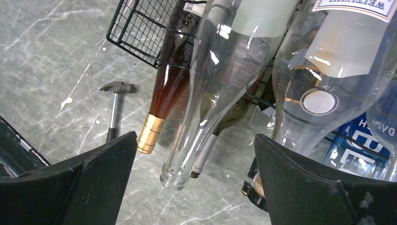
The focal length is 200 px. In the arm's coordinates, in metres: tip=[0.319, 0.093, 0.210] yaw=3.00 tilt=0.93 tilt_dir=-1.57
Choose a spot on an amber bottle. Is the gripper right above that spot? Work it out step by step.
Amber bottle: at (163, 89)
Going straight down, the gripper lands at: (207, 133)
Error right in the picture ≈ -0.081 m
Error up in the picture ≈ 0.060 m
Picture right, in the arm's axes = (cos(yaw), sin(yaw)) = (cos(3.00), sin(3.00)) = (-0.990, 0.141)
Picture up, in the arm's axes = (-sin(yaw), cos(yaw)) = (-0.141, -0.990)
Move = error right · picture right + error up · picture up = -0.081 · (-0.990, 0.141) + 0.060 · (-0.141, -0.990) = (0.072, -0.071) m
New position = tip + move = (0.319, 0.093) + (0.072, -0.071) = (0.391, 0.022) m
Length of the move = √(0.072² + (-0.071)²) = 0.101 m
Lined up (within 0.02 m)? 0.101 ≥ 0.02, so no
